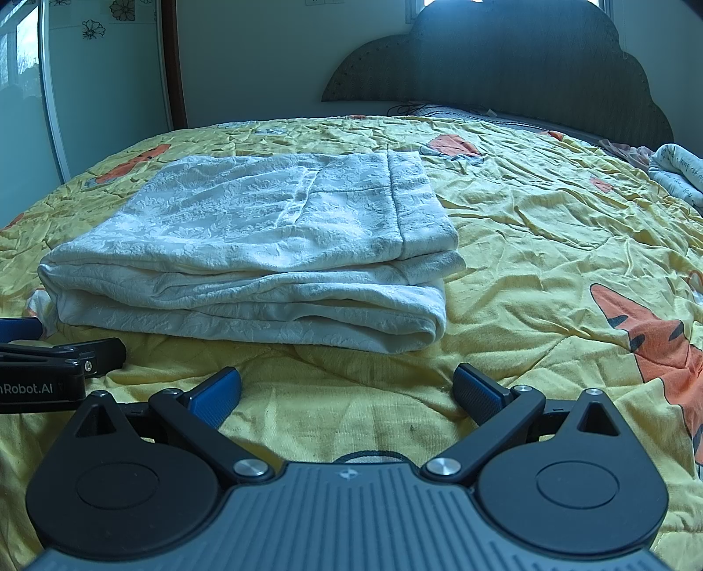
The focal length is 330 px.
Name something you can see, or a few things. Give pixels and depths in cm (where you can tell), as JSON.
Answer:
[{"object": "rolled printed cloth", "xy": [676, 171]}, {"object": "bedspread", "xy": [549, 246], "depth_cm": 23.0}]

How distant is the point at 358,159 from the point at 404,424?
25.1cm

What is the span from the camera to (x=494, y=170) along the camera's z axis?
38.2 centimetres

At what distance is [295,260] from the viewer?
0.17 metres

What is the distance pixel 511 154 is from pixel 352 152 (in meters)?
0.27

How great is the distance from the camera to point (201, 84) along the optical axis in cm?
121.7

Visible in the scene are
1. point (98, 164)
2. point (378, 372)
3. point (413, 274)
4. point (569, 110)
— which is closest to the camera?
point (378, 372)

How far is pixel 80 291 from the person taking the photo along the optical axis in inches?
6.40

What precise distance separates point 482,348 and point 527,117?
1562 mm

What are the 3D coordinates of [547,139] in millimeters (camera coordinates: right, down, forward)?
(474, -377, 618)

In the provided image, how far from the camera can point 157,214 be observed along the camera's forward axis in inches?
9.70

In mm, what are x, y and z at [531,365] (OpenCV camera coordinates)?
(91, 34, 143)

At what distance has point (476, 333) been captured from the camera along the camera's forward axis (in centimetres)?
15.9

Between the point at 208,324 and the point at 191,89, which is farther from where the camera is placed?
the point at 191,89

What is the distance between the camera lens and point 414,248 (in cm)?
17.4

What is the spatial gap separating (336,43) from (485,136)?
3.320 ft

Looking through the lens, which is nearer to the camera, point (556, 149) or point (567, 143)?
point (556, 149)

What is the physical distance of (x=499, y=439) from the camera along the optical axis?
6.2 centimetres
